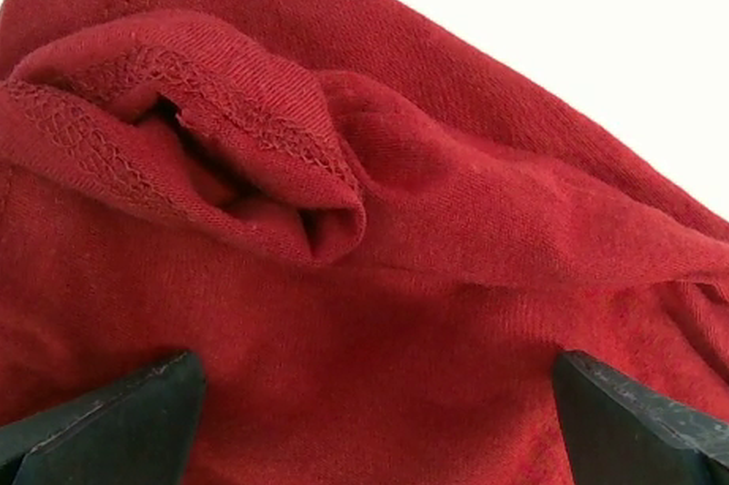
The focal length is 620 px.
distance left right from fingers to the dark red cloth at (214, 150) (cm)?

2.8cm left, roughly.

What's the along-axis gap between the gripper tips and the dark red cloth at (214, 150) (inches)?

The dark red cloth at (214, 150) is 0.5in ahead.

